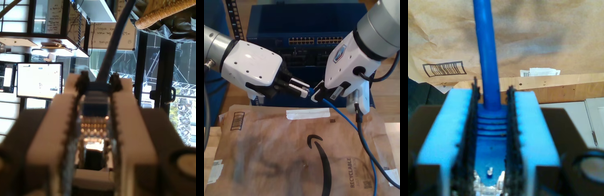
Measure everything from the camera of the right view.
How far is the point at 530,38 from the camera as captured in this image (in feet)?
1.370

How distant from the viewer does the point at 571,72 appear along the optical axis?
1.557ft

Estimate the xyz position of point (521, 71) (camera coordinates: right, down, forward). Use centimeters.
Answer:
(3.0, -5.0, 46.8)

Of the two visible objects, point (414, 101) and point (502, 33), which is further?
point (414, 101)

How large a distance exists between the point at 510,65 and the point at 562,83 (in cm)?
22.8

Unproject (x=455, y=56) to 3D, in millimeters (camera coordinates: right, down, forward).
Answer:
(-84, -70, 414)

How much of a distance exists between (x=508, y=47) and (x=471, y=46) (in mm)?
64

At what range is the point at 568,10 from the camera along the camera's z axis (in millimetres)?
389

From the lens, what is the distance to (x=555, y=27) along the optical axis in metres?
0.406

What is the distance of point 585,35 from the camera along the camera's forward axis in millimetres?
416

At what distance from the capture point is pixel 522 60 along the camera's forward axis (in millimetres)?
446

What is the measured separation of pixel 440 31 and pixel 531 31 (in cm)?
14.6

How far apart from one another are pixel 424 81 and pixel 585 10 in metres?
0.303

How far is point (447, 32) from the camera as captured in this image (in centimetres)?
38.8

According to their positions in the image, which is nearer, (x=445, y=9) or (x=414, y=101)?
(x=445, y=9)

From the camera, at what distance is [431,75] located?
1.462ft

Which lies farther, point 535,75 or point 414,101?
point 414,101

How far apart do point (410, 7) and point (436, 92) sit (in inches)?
23.62

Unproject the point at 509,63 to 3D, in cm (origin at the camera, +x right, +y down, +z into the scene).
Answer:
(0.7, -6.3, 44.8)

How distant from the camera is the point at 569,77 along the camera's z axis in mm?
616

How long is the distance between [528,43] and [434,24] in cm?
15.5
